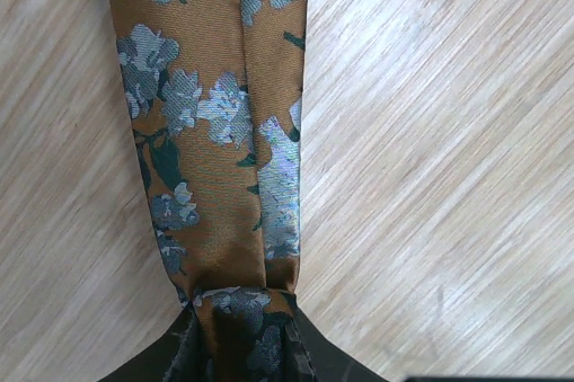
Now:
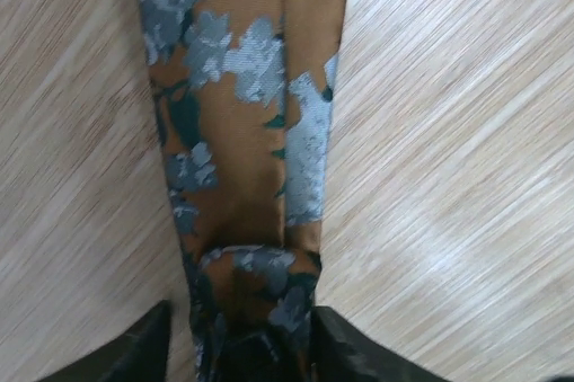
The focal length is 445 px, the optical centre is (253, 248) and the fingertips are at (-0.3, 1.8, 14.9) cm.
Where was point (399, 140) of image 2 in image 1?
[371, 221]
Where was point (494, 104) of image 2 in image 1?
[449, 185]
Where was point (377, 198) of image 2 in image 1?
[359, 272]
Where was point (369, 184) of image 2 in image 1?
[350, 260]
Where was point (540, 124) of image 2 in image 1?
[494, 196]
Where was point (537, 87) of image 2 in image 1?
[484, 168]
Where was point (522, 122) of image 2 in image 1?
[478, 196]
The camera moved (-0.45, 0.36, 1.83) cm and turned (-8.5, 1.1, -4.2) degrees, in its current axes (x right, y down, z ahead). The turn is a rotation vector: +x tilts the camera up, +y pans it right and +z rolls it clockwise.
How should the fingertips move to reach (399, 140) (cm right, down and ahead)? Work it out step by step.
Match in image 1: (371, 221)
Lens distortion: small
Corrected for the turn = (371, 221) rotated by (8.5, -1.1, 4.2) degrees = (368, 163)
Shift in x = 368 − 399 = -31 px
Pixels from centre = 368 − 253 = 115 px
Depth = (focal length × move right − pixels from centre × move ahead) / shift = (445 × (-0.45) − 115 × 1.83) / (-31) = (-200.25 − 210.45) / (-31) = -410.7 / (-31) = 13.2 cm
Right of the camera = (x − centre x) × depth / focal length = (399 − 253) × 13.2 / 445 = 4.3 cm
Down from the camera = (y − centre y) × depth / focal length = (140 − 248) × 13.2 / 445 = -3.2 cm
From the fingertips = (right, down, depth) − fingertips = (4.3, -3.2, 13.2) − (-0.3, 1.8, 14.9) = (4.6, -5.0, -1.7) cm
Between the fingers? no
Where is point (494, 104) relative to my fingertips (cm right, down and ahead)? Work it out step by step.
Match in image 1: (449, 185)
Lens distortion: small
Corrected for the turn = (449, 185) rotated by (8.5, -1.1, 4.2) degrees = (451, 131)
Shift in x = 451 − 494 = -43 px
Pixels from centre = 451 − 253 = 198 px
Depth = (focal length × move right − pixels from centre × move ahead) / shift = (445 × (-0.45) − 198 × 1.83) / (-43) = (-200.25 − 362.34) / (-43) = -562.59 / (-43) = 13.1 cm
Right of the camera = (x − centre x) × depth / focal length = (494 − 253) × 13.1 / 445 = 7.1 cm
Down from the camera = (y − centre y) × depth / focal length = (104 − 248) × 13.1 / 445 = -4.2 cm
From the fingertips = (right, down, depth) − fingertips = (7.1, -4.2, 13.1) − (-0.3, 1.8, 14.9) = (7.4, -6.0, -1.8) cm
Between the fingers? no
